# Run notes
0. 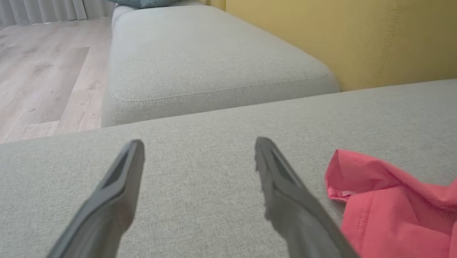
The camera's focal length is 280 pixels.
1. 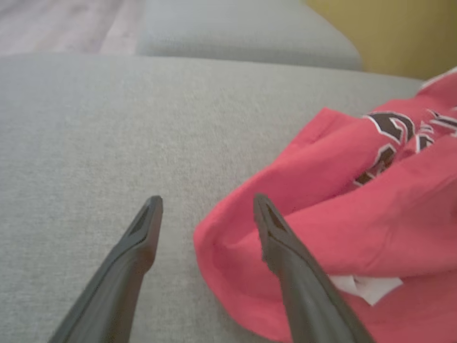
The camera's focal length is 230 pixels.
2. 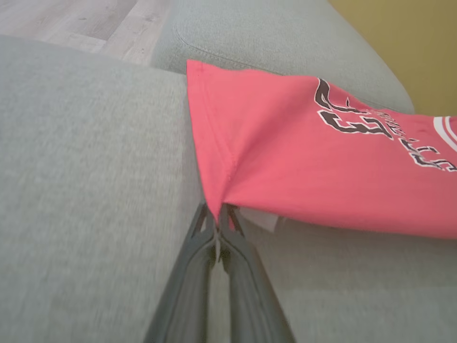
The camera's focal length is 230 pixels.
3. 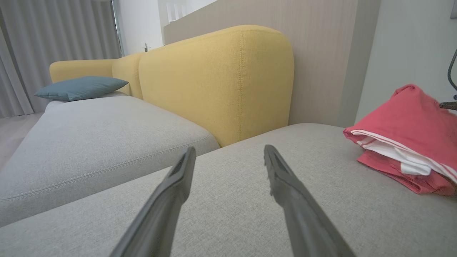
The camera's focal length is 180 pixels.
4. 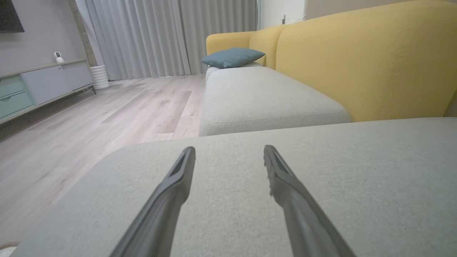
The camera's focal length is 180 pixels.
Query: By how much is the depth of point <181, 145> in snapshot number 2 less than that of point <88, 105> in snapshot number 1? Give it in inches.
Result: 2.3 in.
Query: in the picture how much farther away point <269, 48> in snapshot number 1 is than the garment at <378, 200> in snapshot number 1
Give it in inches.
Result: Approx. 15.3 in.
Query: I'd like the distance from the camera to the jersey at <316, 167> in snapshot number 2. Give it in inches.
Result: Approx. 6.3 in.
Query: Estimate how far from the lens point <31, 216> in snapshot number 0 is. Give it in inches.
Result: Approx. 9.8 in.
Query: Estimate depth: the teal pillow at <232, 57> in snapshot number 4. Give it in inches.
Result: Approx. 62.3 in.
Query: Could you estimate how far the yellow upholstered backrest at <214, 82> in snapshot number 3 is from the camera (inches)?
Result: Approx. 23.1 in.
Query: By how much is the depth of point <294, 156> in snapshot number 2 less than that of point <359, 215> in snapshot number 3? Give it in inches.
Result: 1.3 in.
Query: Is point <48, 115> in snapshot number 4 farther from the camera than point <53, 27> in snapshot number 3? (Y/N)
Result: N.
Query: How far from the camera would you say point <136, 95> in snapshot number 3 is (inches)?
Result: Approx. 56.6 in.
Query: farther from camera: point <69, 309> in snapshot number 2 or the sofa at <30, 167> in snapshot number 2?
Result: The sofa at <30, 167> in snapshot number 2.
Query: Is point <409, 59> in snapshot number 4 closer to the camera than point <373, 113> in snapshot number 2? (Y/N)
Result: N.
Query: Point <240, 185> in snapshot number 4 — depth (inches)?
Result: Approx. 10.6 in.
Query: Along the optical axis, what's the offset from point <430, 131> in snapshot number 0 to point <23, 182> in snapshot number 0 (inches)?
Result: Approx. -3.2 in.
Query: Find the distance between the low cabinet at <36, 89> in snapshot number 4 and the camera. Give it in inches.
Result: Approx. 64.0 in.
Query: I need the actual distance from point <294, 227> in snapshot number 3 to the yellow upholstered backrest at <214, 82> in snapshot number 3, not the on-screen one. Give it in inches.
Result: Approx. 22.4 in.
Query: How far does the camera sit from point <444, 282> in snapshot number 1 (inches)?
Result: Approx. 5.7 in.
